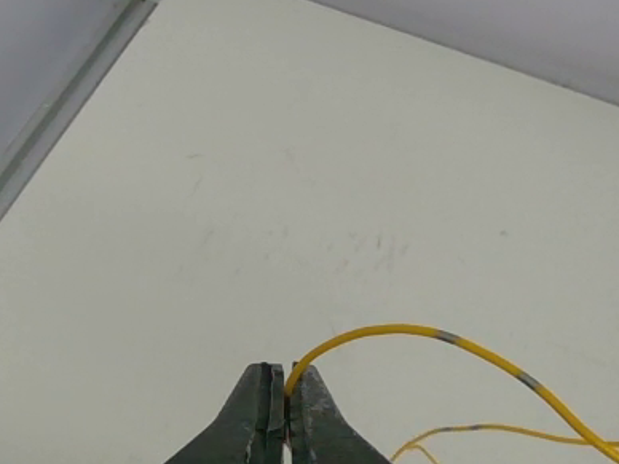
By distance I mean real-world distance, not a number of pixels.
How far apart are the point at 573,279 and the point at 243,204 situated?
258 millimetres

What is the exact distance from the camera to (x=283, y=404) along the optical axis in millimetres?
113

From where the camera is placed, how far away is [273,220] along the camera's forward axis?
1.755 ft

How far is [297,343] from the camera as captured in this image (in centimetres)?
47.9

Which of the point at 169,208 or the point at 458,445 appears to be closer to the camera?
the point at 458,445

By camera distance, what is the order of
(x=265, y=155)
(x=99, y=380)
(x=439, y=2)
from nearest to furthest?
(x=99, y=380) < (x=265, y=155) < (x=439, y=2)

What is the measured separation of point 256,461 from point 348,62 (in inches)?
22.76

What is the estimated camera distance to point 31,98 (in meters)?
0.610

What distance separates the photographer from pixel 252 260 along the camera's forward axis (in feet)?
1.686

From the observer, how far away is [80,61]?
633 millimetres

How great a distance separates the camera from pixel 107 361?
0.461m

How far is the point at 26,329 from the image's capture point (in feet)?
1.541

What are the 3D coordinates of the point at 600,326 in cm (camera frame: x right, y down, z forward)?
(21.3, 6.9, 50.6)

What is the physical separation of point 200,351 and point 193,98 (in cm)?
23.5

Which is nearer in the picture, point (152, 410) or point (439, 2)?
point (152, 410)

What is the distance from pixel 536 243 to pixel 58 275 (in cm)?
36.1

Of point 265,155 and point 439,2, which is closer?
point 265,155

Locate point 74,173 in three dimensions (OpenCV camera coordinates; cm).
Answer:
(-18.5, -4.6, 54.6)

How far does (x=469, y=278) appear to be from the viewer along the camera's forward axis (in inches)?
20.46

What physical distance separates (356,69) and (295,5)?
0.318 feet

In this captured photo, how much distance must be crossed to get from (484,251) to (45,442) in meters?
0.342

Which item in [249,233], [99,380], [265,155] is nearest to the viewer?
[99,380]

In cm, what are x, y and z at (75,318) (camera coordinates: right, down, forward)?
(-16.4, 6.0, 47.7)
